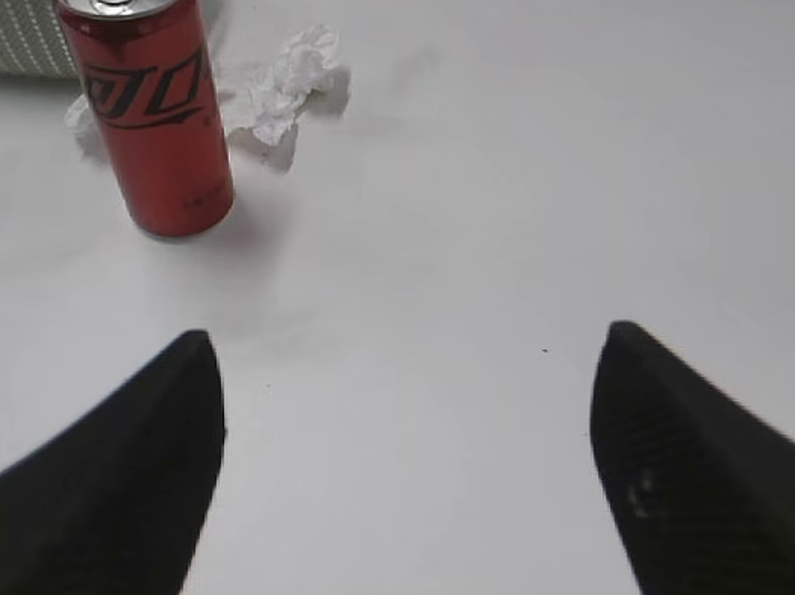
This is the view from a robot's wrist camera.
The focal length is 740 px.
| jaw alignment to the basket at (26, 11) | left: 204 mm and up: 15 mm |
| gripper advance to level with the basket at (26, 11) | 325 mm |
